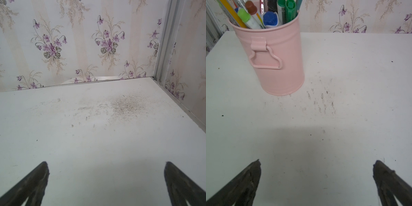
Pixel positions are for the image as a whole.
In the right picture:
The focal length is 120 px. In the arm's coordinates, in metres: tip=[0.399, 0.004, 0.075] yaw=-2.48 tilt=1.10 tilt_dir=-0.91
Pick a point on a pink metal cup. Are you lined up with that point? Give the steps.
Pink metal cup: pixel (276, 58)
Spot straight below the gripper: (316, 176)
Gap right in the picture ≈ -0.055 m
Gap up in the picture ≈ 0.124 m
Picture right, in the arm's axes = (cos(yaw), sin(yaw)) = (cos(-2.48), sin(-2.48)) = (-0.789, -0.614)
Picture up, in the arm's axes = (-sin(yaw), cos(yaw)) = (0.614, -0.789)
Move = gap right × picture right + gap up × picture up = -0.055 × (-0.789, -0.614) + 0.124 × (0.614, -0.789) = (0.120, -0.064) m
Target = tip + move = (0.399, 0.004) + (0.120, -0.064) = (0.519, -0.060) m
Length of the move = √(0.120² + (-0.064)²) = 0.136 m
Lined up (within 0.02 m)? 0.136 ≥ 0.02, so no
